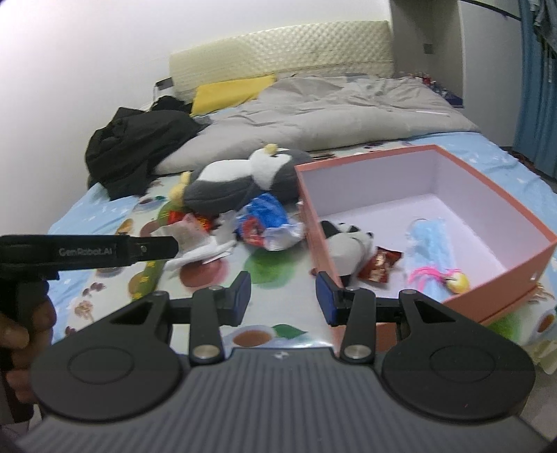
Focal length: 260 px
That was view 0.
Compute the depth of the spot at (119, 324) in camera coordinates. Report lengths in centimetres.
The camera sees the spot at (119, 324) at a depth of 6.4 centimeters.
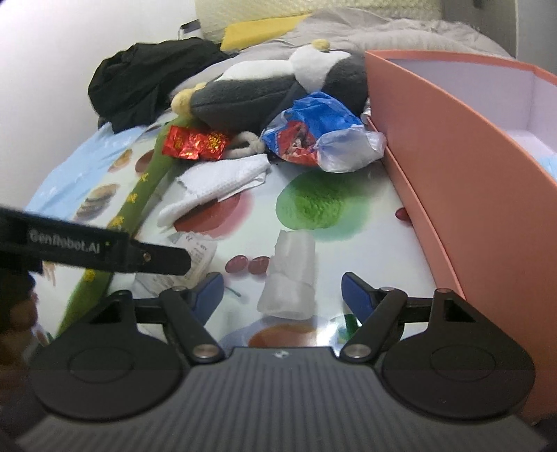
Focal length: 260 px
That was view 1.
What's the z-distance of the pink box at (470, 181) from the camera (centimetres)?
The pink box at (470, 181) sits 10.4 centimeters from the camera.
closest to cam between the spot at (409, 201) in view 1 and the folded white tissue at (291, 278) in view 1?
Between the folded white tissue at (291, 278) in view 1 and the spot at (409, 201) in view 1, the nearer to the camera turns out to be the folded white tissue at (291, 278) in view 1.
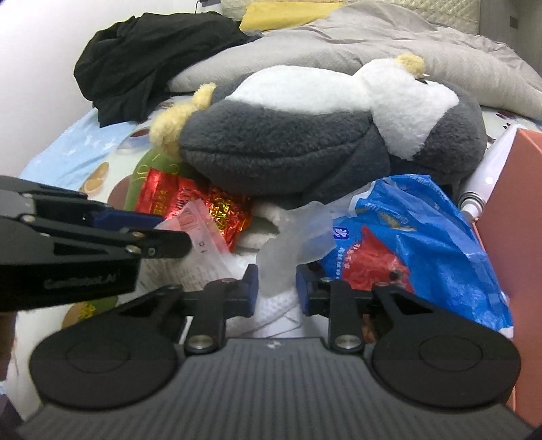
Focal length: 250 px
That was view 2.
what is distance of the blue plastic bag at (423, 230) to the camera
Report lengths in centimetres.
The blue plastic bag at (423, 230) lies at roughly 11.8 centimeters from the camera.
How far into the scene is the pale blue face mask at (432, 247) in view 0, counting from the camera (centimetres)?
Relative to the camera, the pale blue face mask at (432, 247) in view 0 sits at a depth of 36.9 centimeters.
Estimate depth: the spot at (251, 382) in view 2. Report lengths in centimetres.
The estimated depth of the spot at (251, 382) in view 2 from the camera is 4.3 centimeters.
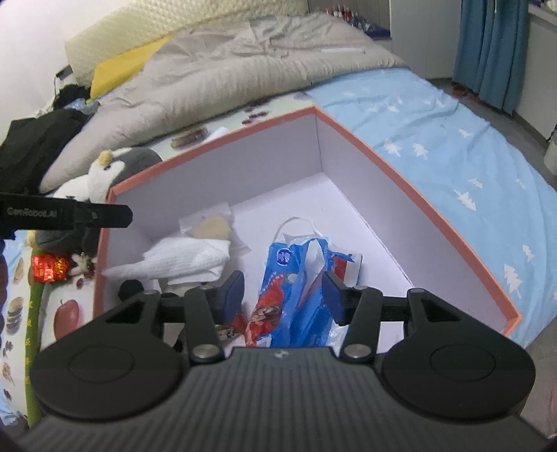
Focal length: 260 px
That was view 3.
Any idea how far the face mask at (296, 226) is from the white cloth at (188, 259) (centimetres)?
The actual distance between the face mask at (296, 226) and the white cloth at (188, 259) is close to 15.0 centimeters.
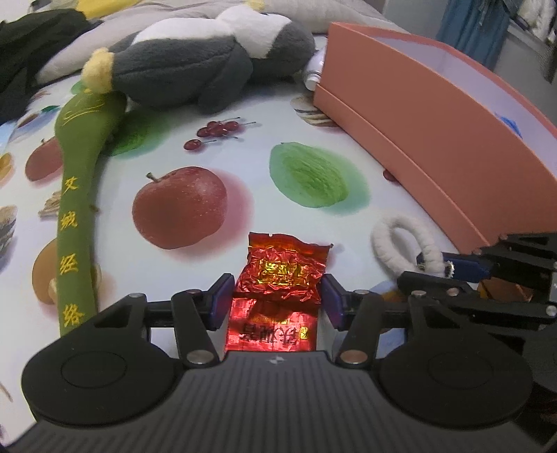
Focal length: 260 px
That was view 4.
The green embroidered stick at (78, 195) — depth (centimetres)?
Looking through the camera, the green embroidered stick at (78, 195) is about 16.7 centimeters away.
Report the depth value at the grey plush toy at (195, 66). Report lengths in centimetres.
The distance between the lens and the grey plush toy at (195, 66) is 23.2 centimeters.
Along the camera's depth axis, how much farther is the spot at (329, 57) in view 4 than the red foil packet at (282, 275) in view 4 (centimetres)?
Behind the red foil packet at (282, 275) in view 4, at a greater camera distance, sits the spot at (329, 57) in view 4, by 11.1 centimeters.
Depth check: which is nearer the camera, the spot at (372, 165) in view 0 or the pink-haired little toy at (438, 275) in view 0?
In the comparison between the spot at (372, 165) in view 0 and the pink-haired little toy at (438, 275) in view 0, the closer to the camera is the pink-haired little toy at (438, 275) in view 0.
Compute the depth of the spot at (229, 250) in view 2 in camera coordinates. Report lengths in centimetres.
Along the camera's viewing axis, the spot at (229, 250) in view 2 is 18.6 centimeters out.
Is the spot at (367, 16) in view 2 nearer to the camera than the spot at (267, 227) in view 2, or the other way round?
Between the spot at (267, 227) in view 2 and the spot at (367, 16) in view 2, the one that comes first in depth is the spot at (267, 227) in view 2.
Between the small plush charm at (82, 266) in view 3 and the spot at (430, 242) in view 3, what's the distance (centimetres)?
The estimated distance from the spot at (430, 242) in view 3 to the small plush charm at (82, 266) in view 3 is 50.9 centimeters.
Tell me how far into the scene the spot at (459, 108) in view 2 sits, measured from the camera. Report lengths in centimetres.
Seen from the camera, the spot at (459, 108) in view 2 lies at a depth of 15.7 centimeters.
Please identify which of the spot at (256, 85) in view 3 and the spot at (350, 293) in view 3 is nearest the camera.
Between the spot at (256, 85) in view 3 and the spot at (350, 293) in view 3, the one more in the foreground is the spot at (350, 293) in view 3.
